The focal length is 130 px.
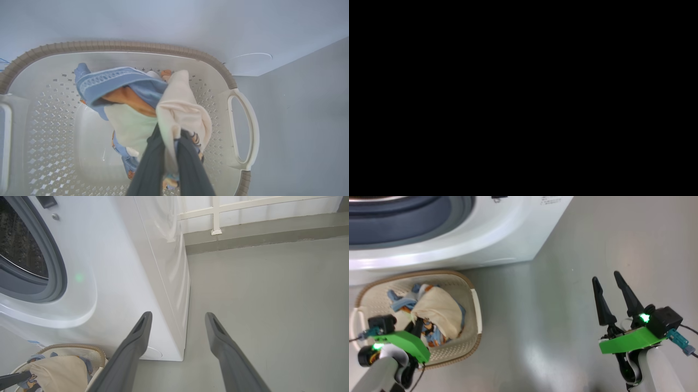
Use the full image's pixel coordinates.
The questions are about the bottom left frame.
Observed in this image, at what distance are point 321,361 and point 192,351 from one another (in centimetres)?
34.9

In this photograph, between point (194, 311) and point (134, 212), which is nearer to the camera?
point (134, 212)

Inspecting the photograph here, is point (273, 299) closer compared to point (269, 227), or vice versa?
point (273, 299)

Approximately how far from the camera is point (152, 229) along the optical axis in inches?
8.48

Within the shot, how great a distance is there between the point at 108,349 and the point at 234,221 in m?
1.023

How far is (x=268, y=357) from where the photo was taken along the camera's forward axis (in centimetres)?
37.4

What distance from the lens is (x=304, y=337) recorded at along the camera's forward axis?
386 mm

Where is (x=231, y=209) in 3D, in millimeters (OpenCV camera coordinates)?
(333, -499, 771)

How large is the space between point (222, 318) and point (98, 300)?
421mm

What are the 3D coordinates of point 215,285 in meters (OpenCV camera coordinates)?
(0.195, -0.042, 0.640)

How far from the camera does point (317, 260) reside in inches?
23.45

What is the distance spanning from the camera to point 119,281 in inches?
7.91

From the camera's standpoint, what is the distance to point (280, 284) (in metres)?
0.550

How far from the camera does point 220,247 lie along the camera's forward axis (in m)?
0.833

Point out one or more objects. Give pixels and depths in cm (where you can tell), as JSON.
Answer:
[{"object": "grey gasket", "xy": [58, 269], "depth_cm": 22.1}, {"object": "uncovered steel drum", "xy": [19, 245]}]

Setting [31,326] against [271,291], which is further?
[271,291]

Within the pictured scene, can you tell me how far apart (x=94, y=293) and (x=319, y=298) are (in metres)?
0.716

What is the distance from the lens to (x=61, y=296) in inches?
10.91
